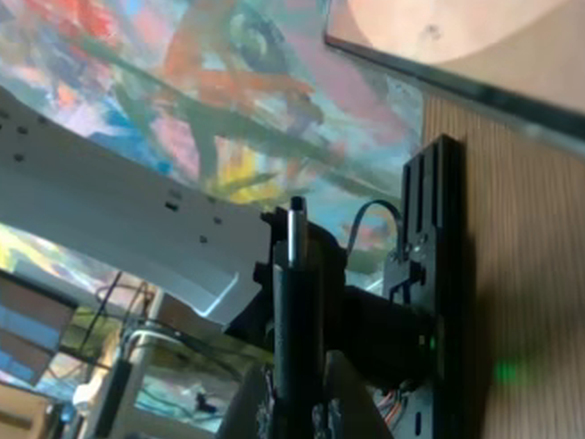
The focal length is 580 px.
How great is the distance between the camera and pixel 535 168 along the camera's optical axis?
0.425 metres

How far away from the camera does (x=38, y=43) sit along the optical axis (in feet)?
3.326

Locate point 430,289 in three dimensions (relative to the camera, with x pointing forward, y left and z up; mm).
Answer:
(433, -102, -52)

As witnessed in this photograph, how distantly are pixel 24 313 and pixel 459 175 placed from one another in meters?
1.578

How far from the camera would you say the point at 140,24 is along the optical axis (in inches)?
37.00

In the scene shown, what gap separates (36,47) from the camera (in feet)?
3.352

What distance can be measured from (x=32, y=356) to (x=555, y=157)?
2.036 m

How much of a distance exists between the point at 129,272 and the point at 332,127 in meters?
0.785

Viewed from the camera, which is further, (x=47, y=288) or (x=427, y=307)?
(x=47, y=288)

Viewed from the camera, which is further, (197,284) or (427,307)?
(427,307)

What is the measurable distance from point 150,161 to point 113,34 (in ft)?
1.103

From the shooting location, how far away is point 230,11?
35.28 inches

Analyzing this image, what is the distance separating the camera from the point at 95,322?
5.955 ft

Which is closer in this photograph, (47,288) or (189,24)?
(189,24)

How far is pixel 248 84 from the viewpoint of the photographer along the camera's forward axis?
1021 millimetres

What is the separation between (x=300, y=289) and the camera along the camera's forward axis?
0.087 m

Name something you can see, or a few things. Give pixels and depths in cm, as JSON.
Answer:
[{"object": "charger", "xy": [291, 282], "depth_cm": 8.7}]

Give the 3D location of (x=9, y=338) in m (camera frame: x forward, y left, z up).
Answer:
(1.957, 0.959, -0.400)
